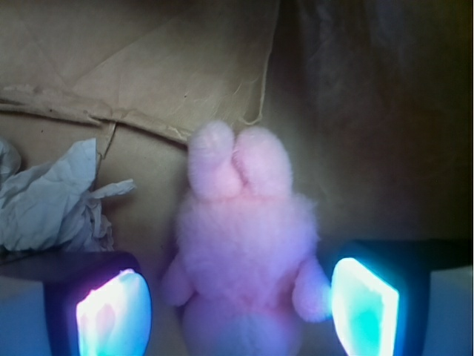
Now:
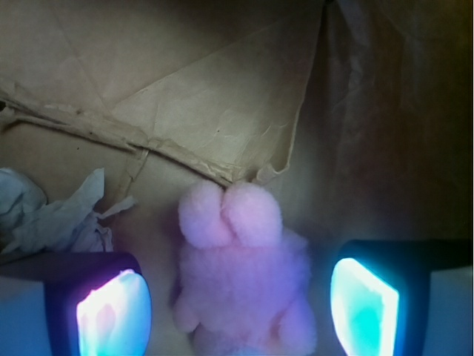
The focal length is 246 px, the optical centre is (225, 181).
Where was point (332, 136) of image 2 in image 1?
[310, 90]
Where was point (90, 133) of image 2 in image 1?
[50, 110]
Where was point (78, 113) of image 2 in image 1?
[36, 91]
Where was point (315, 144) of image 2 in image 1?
[293, 101]
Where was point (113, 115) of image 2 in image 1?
[75, 92]
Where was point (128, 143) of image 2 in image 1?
[91, 116]
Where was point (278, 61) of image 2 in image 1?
[243, 20]
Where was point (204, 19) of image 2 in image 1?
out of view
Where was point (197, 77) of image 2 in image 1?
[158, 44]
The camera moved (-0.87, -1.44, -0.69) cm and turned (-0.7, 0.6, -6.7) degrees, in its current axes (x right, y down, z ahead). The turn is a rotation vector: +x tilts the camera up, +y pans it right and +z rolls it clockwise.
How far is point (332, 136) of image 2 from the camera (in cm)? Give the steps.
Match in image 1: (310, 90)
Lens distortion: small
Corrected for the turn = (310, 90) rotated by (0.7, -0.6, 6.7) degrees = (318, 97)
Parallax in y = 97 − 136 = -39 px
Pixels from centre = 97 − 181 = -84 px
Depth = (focal length × move down − pixels from centre × move ahead) / parallax = (246 × (-1.44) − (-84) × (-0.69)) / (-39) = (-354.24 − 57.96) / (-39) = -412.2 / (-39) = 10.6 cm
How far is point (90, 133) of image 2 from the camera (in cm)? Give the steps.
Match in image 1: (50, 110)
Lens distortion: too large to triangulate
Depth ≈ 8.5 cm
